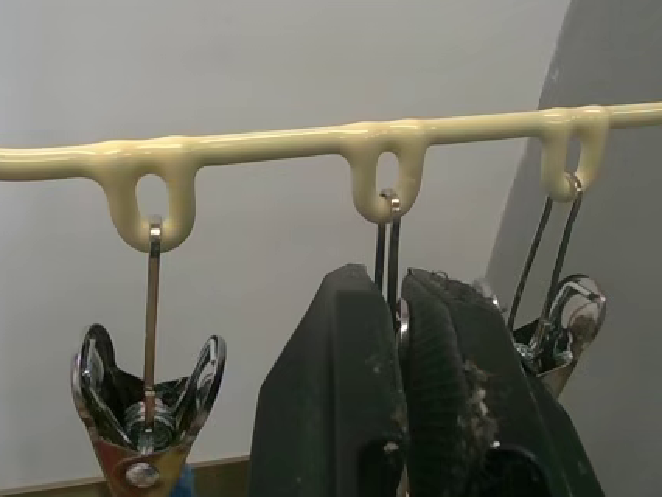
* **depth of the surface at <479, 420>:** 6.5cm
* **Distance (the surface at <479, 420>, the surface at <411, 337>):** 2.0cm
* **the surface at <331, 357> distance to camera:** 7.1cm
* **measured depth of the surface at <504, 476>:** 6.3cm
